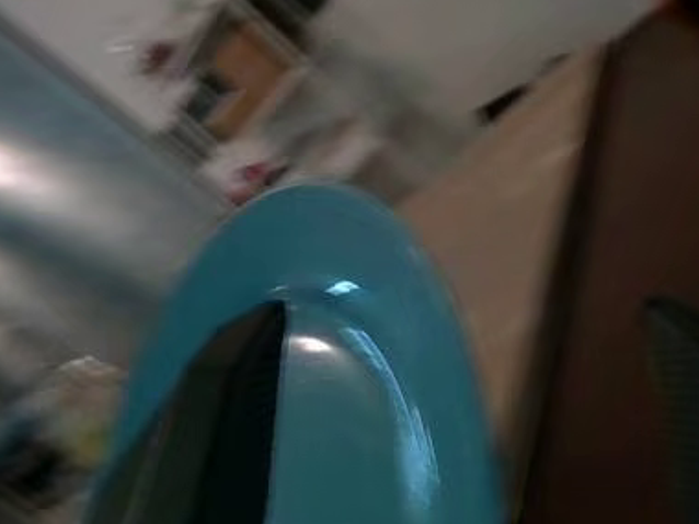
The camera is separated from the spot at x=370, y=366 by 0.18 meters.
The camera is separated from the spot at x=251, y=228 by 0.23 meters.
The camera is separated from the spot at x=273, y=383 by 0.10 meters.
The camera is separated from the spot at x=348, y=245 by 0.19 meters.
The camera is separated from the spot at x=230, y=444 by 0.08 meters.
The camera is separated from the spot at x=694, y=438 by 0.09 meters.
